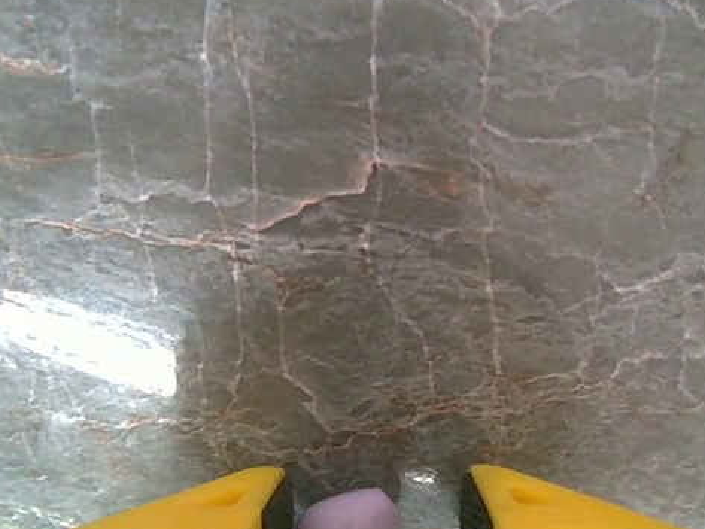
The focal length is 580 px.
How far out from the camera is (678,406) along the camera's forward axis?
0.086 meters

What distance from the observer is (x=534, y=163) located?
0.254 feet

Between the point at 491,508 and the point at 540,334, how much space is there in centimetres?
2.5

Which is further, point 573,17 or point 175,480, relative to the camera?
point 175,480

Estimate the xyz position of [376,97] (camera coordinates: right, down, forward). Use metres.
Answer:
(0.003, -0.022, 0.076)

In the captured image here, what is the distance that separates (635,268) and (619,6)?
0.114 ft

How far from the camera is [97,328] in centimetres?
8.6

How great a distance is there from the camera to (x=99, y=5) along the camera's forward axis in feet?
0.244

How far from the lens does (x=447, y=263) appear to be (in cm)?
8.2

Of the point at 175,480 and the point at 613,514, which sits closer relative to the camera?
the point at 613,514

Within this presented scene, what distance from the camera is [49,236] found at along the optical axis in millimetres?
83

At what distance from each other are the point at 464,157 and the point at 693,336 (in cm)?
4.3

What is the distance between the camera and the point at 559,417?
0.287 feet

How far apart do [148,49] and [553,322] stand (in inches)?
2.61

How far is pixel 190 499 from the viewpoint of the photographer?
0.077m

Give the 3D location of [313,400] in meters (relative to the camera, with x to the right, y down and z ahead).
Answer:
(-0.006, 0.021, 0.088)

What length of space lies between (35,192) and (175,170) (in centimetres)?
2.0

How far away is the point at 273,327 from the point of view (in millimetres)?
85

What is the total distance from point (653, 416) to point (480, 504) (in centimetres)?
3.2

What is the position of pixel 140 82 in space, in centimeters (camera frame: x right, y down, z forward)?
(-2.7, -2.4, 7.7)
